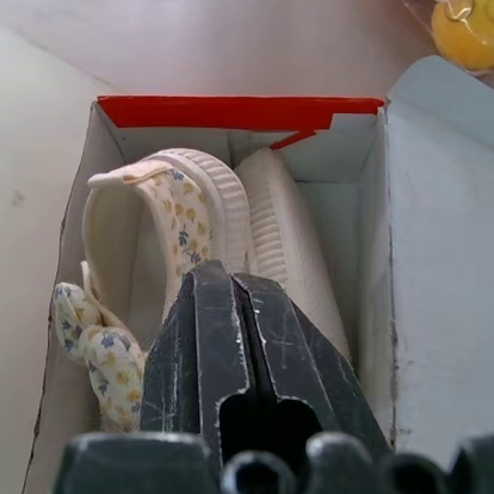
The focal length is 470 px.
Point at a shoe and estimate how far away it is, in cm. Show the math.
Position in the image: (286, 242)
Edges: (258, 267), (320, 249)
Apparent size = √((320 - 258)² + (267 - 249)²) = 65 px
Physical size ≈ 2.9 cm
Depth = focal length · physical size / apparent size = 470 · 2.9 / 65 = 21.0 cm
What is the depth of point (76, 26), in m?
0.342
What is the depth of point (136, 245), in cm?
21.6
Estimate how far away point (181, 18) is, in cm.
34.2
